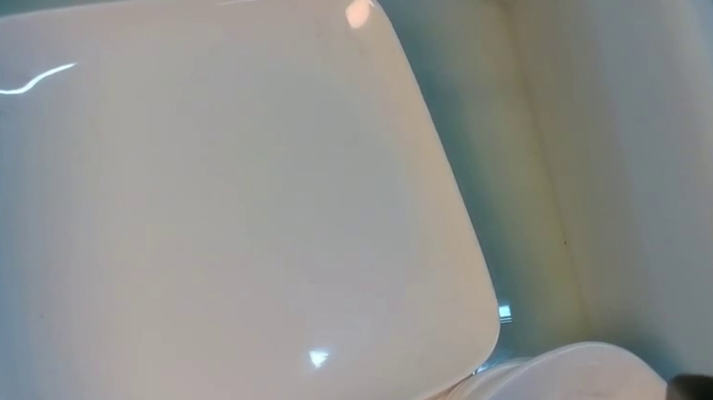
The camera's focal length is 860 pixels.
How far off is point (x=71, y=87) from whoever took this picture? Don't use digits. Forty-two centimetres.
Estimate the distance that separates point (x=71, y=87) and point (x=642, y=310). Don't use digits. Thirty centimetres.
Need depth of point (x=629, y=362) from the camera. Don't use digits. Thirty-nine centimetres.
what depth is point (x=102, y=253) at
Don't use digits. Forty-one centimetres.
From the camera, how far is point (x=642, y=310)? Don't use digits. Forty-three centimetres.
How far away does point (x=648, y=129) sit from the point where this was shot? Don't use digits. Forty-two centimetres.
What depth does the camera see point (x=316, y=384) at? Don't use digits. Forty centimetres.
